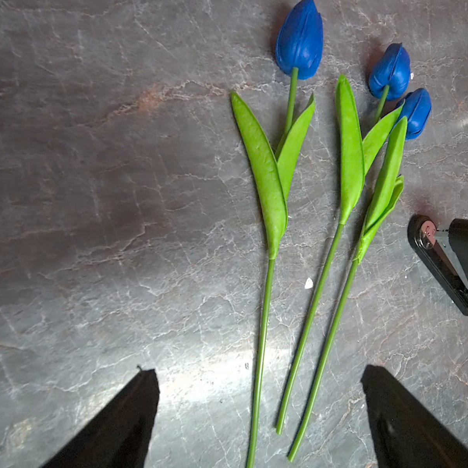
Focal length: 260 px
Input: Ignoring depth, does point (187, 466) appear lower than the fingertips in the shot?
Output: yes
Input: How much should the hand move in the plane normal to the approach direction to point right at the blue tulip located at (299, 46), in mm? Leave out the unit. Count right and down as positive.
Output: (26, -113)
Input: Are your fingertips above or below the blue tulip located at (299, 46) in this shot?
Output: below
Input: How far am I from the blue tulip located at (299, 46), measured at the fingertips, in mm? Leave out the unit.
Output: 192
